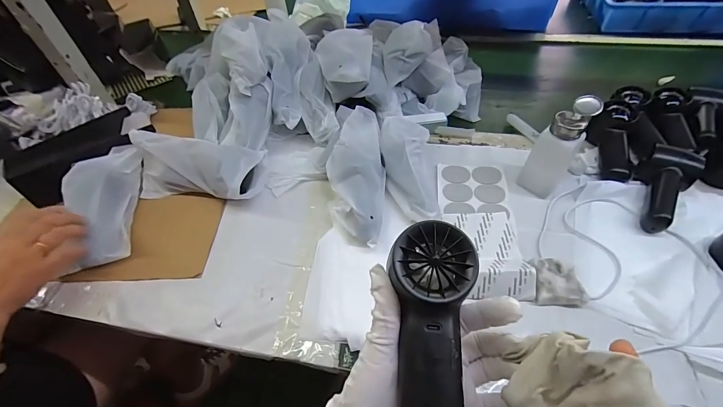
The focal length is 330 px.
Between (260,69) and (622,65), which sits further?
(622,65)

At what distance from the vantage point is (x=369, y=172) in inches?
19.52

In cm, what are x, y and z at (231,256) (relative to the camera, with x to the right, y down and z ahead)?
(-19.1, 7.7, 48.5)

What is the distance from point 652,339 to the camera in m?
0.382

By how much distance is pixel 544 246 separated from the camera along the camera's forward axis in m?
0.465

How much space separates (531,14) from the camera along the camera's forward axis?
0.920 meters

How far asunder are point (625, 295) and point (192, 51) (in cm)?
101.8

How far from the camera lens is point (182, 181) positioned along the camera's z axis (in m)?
0.564

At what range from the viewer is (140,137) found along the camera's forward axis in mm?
561

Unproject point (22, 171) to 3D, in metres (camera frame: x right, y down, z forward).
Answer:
(-0.566, -0.053, 0.555)

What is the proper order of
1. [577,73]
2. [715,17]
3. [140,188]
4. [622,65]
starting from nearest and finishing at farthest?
[140,188] < [715,17] < [622,65] < [577,73]

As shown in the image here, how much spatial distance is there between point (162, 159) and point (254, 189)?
168 mm

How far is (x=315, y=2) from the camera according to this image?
3.190ft

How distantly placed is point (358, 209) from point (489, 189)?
223mm

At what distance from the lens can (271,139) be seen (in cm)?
65.9

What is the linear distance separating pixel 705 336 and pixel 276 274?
519mm

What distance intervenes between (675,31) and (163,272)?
1362mm

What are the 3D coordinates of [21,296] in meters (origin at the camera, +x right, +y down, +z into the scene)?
(-0.427, 0.117, 0.416)

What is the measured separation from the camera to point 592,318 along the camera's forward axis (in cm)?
40.2

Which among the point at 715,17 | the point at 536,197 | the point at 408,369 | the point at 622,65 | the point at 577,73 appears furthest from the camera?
the point at 577,73

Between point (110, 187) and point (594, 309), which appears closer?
point (594, 309)

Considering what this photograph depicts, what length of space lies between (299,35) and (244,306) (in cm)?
50.8

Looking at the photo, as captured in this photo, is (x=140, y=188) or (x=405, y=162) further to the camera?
(x=140, y=188)
